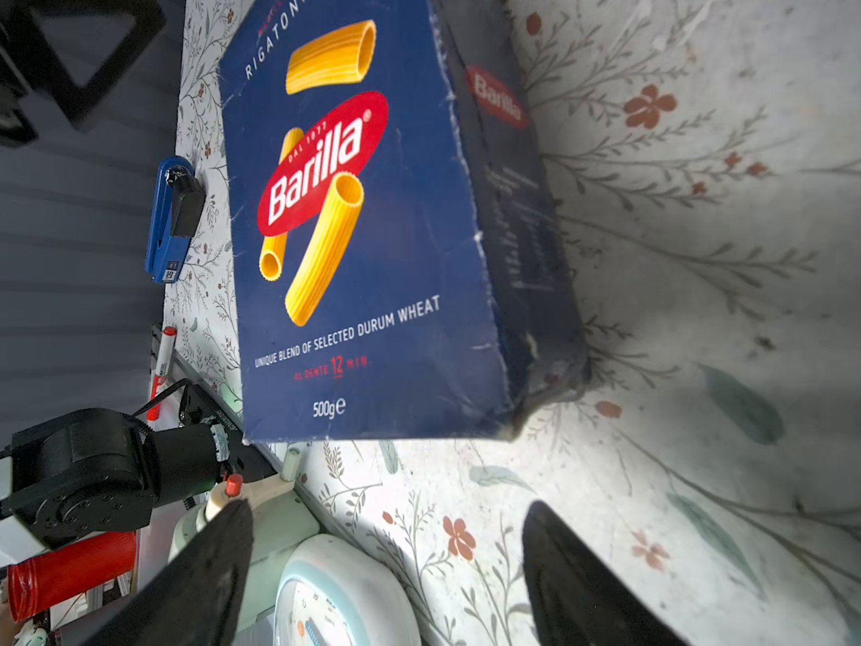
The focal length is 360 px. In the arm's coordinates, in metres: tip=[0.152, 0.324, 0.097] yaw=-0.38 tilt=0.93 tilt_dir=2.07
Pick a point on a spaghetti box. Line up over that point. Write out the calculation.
Spaghetti box: at (411, 324)
Going straight down, the gripper lands at: (526, 451)
Gap right in the picture ≈ -0.001 m
Gap up in the picture ≈ 0.048 m
Picture right, in the arm's axes = (cos(yaw), sin(yaw)) = (cos(-0.38), sin(-0.38)) = (0.929, -0.371)
Picture up, in the arm's axes = (-sin(yaw), cos(yaw)) = (0.371, 0.929)
Move = gap right × picture right + gap up × picture up = -0.001 × (0.929, -0.371) + 0.048 × (0.371, 0.929) = (0.017, 0.045) m
New position = tip + move = (0.152, 0.324) + (0.017, 0.045) = (0.169, 0.369) m
Length of the move = √(0.017² + 0.045²) = 0.048 m
Lined up already (within 0.02 m)? 0.048 ≥ 0.02, so no
